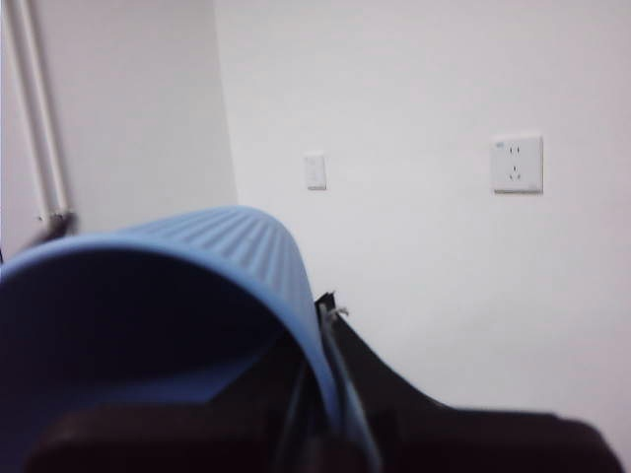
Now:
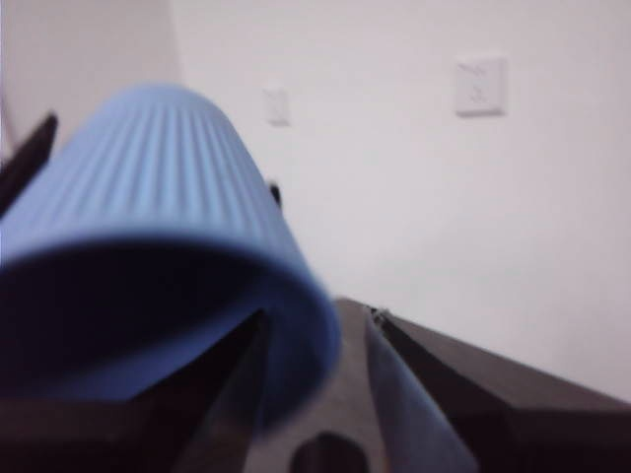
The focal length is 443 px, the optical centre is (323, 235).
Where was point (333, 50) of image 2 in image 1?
[373, 125]
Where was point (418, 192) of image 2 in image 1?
[452, 264]
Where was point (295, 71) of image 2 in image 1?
[335, 142]
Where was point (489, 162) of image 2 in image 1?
[526, 239]
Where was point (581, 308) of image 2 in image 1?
out of view
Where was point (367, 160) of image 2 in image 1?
[401, 229]
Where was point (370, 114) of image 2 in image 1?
[406, 186]
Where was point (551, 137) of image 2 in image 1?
[591, 219]
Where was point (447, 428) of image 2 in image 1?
on the gripper
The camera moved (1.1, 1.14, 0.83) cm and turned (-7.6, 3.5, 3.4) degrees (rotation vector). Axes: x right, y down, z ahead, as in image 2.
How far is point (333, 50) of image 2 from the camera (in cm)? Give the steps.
In image 1: (373, 125)
Lens distortion: small
With the camera's turn undone = (373, 125) rotated by (7.6, -3.5, -3.4) degrees = (339, 59)
Parallax in y = 59 - 50 = 9 px, too small to triangulate
Depth by eye: about 86.4 cm
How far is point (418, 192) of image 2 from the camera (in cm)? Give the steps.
In image 1: (452, 264)
Lens distortion: small
With the camera's turn undone = (452, 264) rotated by (7.6, -3.5, -3.4) degrees = (423, 198)
Parallax in y = 198 - 192 = 6 px, too small to triangulate
Depth by eye: about 86.1 cm
